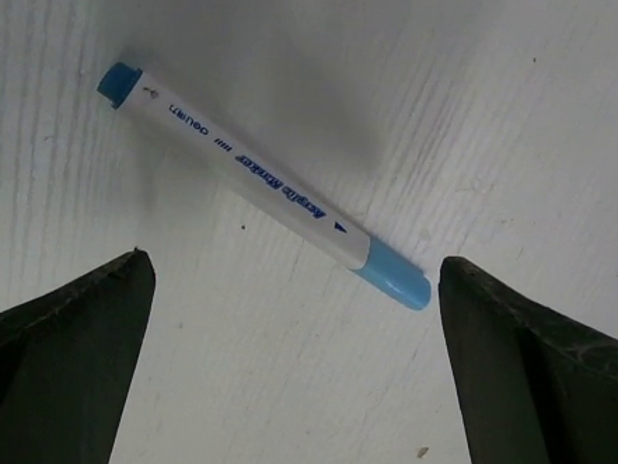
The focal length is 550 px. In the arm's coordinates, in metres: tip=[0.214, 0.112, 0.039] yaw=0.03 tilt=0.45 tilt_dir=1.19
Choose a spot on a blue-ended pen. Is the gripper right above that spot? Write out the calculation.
Blue-ended pen: pixel (273, 191)
Going straight down, the gripper lands at: (282, 225)
Offset right in the image: about -0.002 m
Offset up in the image: about 0.011 m
Image right, in the arm's axes = (cos(yaw), sin(yaw)) = (cos(0.03), sin(0.03)) = (1.000, 0.030)
Image up, in the arm's axes = (-sin(yaw), cos(yaw)) = (-0.030, 1.000)
Move = offset right * image right + offset up * image up = -0.002 * (1.000, 0.030) + 0.011 * (-0.030, 1.000) = (-0.002, 0.011) m
New position = tip + move = (0.214, 0.112) + (-0.002, 0.011) = (0.212, 0.123) m
Distance to move = sqrt((-0.002)^2 + 0.011^2) = 0.011 m
Lined up (within 0.02 m)? 0.011 < 0.02, so yes
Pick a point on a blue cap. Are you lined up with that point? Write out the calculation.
Blue cap: pixel (386, 269)
Going straight down, the gripper lands at: (282, 225)
Offset right in the image: about 0.033 m
Offset up in the image: about -0.020 m
Image right, in the arm's axes = (cos(yaw), sin(yaw)) = (cos(0.03), sin(0.03)) = (1.000, 0.030)
Image up, in the arm's axes = (-sin(yaw), cos(yaw)) = (-0.030, 1.000)
Move = offset right * image right + offset up * image up = 0.033 * (1.000, 0.030) + (-0.020) * (-0.030, 1.000) = (0.034, -0.019) m
New position = tip + move = (0.214, 0.112) + (0.034, -0.019) = (0.248, 0.093) m
Distance to move = sqrt(0.034^2 + (-0.019)^2) = 0.039 m
Lined up (within 0.02 m)? 0.039 >= 0.02, so no
